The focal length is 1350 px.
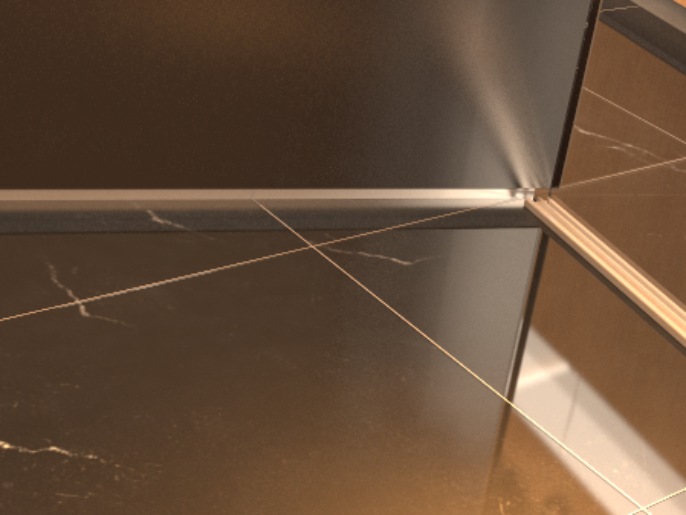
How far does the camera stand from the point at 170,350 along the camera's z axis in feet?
8.35

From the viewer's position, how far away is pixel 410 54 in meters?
2.98

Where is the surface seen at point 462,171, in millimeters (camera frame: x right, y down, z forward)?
(279, -200, 3163)

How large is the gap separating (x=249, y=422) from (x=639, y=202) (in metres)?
1.06

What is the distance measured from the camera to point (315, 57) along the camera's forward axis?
2.93m

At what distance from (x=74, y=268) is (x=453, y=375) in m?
0.80

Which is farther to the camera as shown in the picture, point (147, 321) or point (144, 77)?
point (144, 77)

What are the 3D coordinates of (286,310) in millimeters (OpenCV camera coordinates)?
(-112, 107, 2715)

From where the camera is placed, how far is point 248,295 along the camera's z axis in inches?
108

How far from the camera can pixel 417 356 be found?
103 inches

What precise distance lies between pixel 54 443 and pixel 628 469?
99 cm

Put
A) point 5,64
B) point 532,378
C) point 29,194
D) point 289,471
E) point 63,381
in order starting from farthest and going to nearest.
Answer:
point 29,194 → point 5,64 → point 532,378 → point 63,381 → point 289,471

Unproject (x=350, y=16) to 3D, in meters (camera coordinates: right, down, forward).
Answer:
(0.02, -0.51, 2.90)

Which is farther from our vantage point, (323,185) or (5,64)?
(323,185)

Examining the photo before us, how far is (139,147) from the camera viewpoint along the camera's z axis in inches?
115

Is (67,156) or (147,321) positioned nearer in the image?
(147,321)

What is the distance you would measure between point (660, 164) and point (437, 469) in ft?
3.05

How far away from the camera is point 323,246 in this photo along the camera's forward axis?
297cm

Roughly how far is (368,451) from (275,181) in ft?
2.94

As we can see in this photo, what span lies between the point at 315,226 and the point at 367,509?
97 cm

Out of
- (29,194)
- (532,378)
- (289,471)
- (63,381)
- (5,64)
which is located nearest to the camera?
(289,471)

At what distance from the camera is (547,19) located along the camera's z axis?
3018 millimetres

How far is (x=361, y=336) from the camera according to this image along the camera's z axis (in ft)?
8.74
